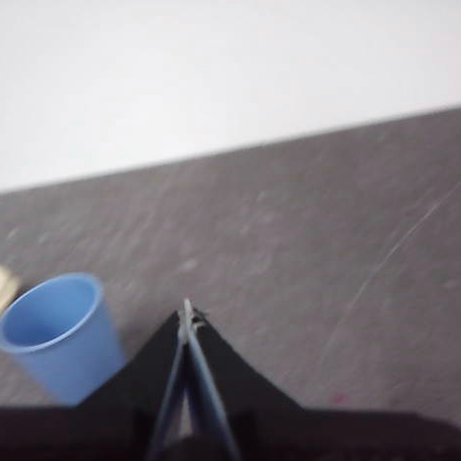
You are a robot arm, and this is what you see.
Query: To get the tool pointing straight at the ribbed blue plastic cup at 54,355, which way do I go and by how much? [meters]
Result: Left by 0.092 meters, down by 0.119 meters.
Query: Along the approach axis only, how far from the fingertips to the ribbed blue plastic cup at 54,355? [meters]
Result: 0.146 meters.
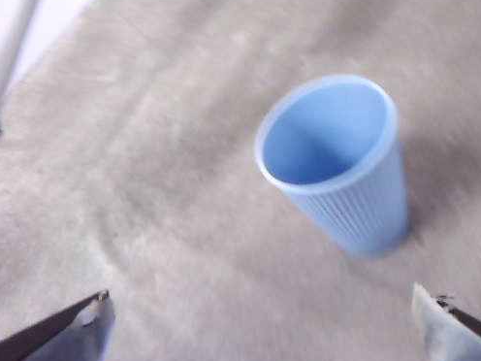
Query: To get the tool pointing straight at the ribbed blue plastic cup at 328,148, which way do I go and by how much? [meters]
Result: Right by 0.043 meters, up by 0.007 meters.
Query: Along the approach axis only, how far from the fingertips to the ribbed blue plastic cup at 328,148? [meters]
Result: 0.189 meters.
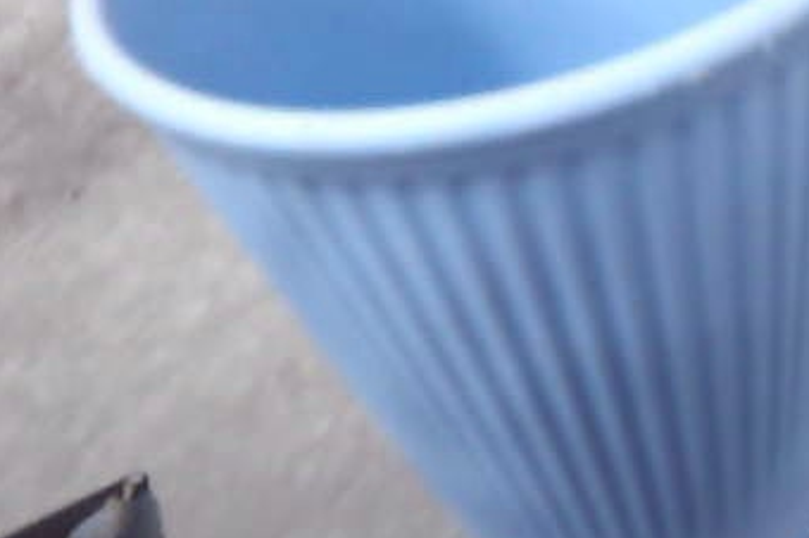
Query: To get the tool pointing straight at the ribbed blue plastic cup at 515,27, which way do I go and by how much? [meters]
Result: Left by 0.003 meters, up by 0.053 meters.
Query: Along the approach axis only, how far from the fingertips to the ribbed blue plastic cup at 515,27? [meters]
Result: 0.040 meters.
